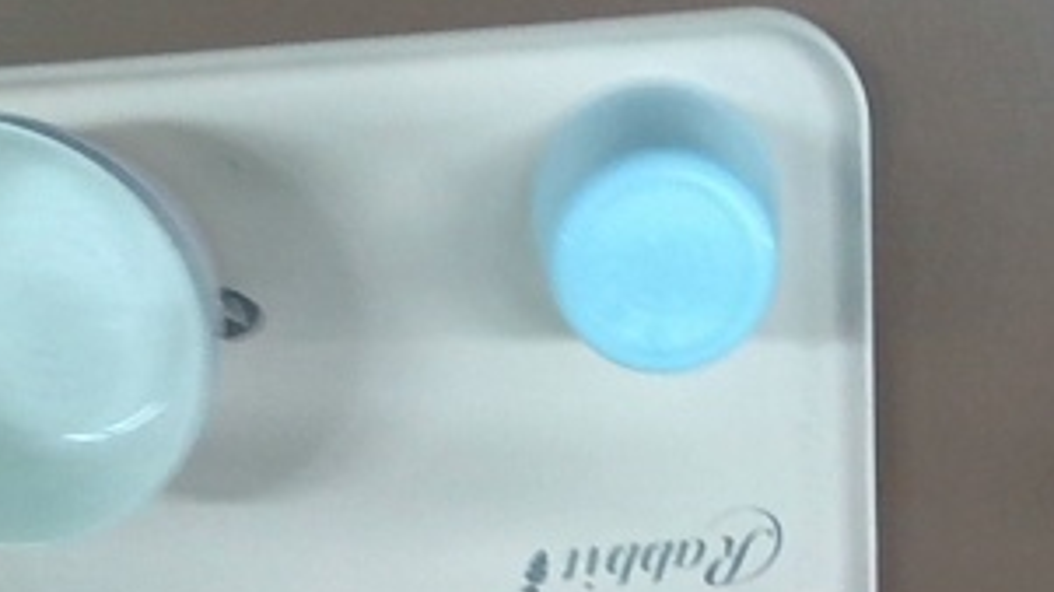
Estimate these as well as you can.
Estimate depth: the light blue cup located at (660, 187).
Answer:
32.1 cm, roughly.
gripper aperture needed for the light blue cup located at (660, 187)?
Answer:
I'd estimate 5.9 cm.
